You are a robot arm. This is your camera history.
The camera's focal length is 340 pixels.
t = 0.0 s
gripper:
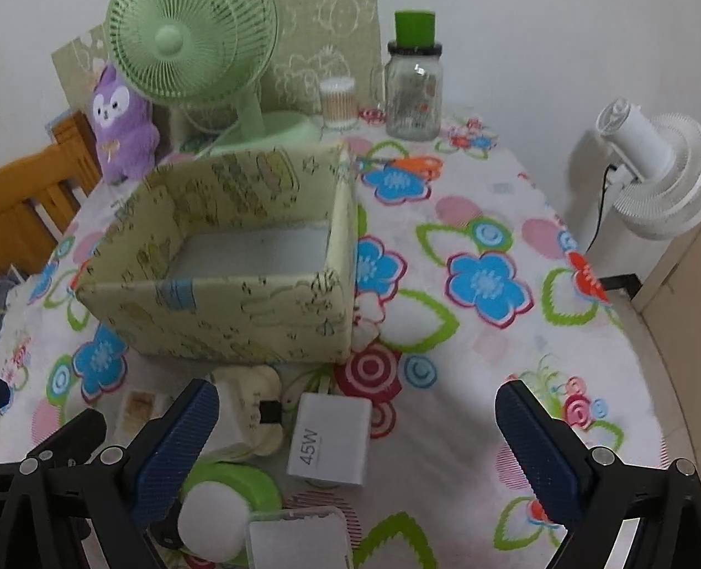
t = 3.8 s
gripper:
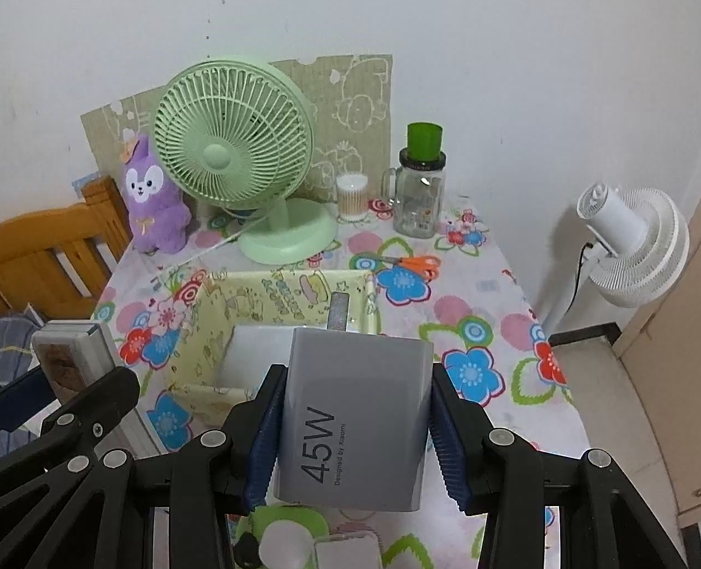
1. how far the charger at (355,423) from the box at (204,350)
307 millimeters
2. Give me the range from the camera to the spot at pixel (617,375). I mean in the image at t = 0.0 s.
213 millimeters
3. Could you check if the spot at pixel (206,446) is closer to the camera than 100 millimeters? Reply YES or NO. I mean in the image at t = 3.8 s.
YES
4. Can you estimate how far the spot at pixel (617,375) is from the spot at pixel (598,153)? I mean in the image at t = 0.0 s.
667 millimeters
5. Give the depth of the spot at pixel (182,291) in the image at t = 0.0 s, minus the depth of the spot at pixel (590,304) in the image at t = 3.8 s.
-875 millimeters
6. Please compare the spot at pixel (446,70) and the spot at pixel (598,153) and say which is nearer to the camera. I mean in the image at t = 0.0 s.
the spot at pixel (446,70)
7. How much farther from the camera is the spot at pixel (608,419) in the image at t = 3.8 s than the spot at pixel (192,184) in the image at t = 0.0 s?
667 millimeters
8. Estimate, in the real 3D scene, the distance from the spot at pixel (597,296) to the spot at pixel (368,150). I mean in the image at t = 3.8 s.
1023 millimeters
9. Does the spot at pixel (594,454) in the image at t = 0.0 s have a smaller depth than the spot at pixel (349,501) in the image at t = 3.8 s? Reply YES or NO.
YES
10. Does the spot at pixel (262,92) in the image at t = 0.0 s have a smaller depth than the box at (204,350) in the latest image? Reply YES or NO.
NO
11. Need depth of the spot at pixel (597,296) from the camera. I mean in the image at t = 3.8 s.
1023 millimeters
